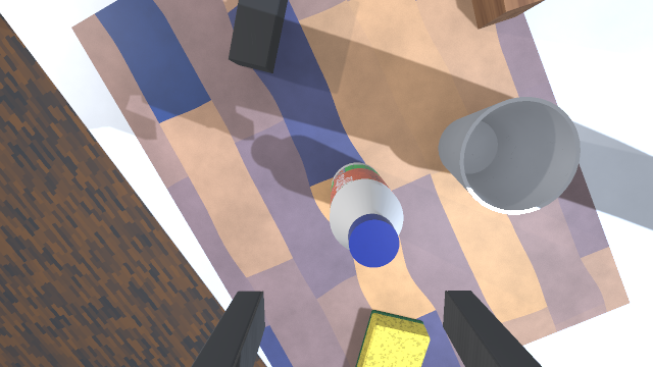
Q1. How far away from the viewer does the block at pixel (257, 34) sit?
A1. 30.2 centimeters

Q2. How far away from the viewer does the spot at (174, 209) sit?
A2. 37.4 centimeters

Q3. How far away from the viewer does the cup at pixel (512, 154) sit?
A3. 32.2 centimeters

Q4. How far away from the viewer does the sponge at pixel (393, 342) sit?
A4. 36.0 centimeters

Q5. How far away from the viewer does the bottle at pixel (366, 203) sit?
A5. 22.4 centimeters

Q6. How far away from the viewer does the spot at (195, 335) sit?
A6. 129.9 centimeters

